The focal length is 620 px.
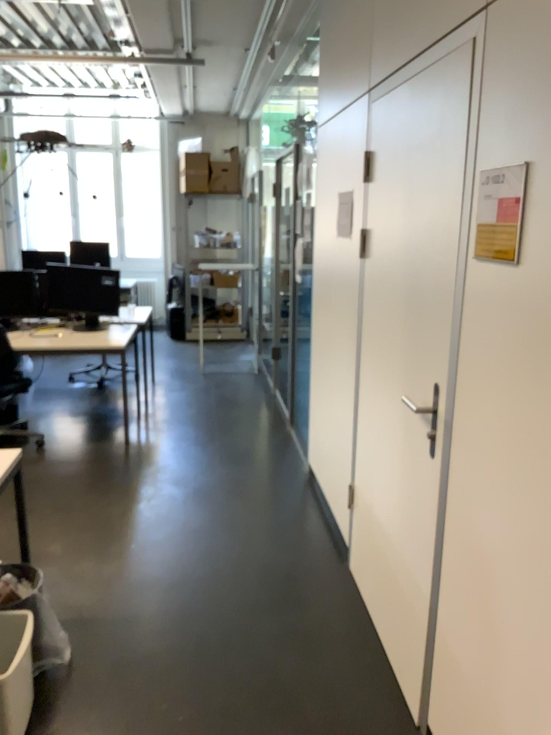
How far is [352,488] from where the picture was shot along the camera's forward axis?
9.09ft

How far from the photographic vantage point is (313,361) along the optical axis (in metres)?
3.67

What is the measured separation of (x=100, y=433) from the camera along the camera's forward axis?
452cm

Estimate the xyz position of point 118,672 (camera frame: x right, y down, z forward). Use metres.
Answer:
(-0.56, 1.11, 2.20)

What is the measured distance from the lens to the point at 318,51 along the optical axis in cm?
348

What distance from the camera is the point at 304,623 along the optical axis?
248 centimetres

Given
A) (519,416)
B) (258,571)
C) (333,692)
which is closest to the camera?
(519,416)

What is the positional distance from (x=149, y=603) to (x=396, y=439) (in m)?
1.27

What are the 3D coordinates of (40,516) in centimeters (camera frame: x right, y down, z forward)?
(-125, 84, 331)

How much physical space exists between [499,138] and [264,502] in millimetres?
2574

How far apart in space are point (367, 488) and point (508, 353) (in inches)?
51.8

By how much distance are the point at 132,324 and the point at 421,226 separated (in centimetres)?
313

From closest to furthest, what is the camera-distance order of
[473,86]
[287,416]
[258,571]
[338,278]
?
[473,86] → [258,571] → [338,278] → [287,416]

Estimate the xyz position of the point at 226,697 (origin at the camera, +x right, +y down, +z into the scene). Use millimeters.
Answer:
(-162, 1152, 2111)

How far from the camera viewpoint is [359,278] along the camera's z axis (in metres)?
2.59

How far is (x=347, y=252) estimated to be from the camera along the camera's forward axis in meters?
3.11

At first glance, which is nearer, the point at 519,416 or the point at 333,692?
the point at 519,416

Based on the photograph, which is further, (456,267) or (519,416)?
(456,267)

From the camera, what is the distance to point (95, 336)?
4.49 metres

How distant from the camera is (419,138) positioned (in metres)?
1.92

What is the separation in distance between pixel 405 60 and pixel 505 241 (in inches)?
38.6

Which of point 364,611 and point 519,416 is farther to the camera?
point 364,611

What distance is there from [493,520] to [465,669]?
1.56ft
